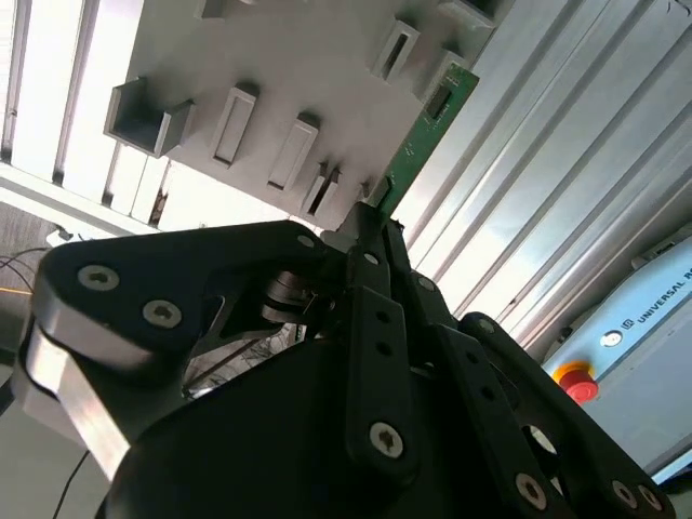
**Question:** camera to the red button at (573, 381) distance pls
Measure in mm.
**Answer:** 365 mm

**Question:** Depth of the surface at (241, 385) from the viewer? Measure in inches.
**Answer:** 2.8 in

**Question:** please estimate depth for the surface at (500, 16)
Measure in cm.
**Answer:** 23.8 cm

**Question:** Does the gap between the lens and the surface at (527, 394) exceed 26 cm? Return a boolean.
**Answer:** False

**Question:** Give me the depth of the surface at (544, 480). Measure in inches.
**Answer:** 2.8 in

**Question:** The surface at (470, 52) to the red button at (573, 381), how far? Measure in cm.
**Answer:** 28.0 cm

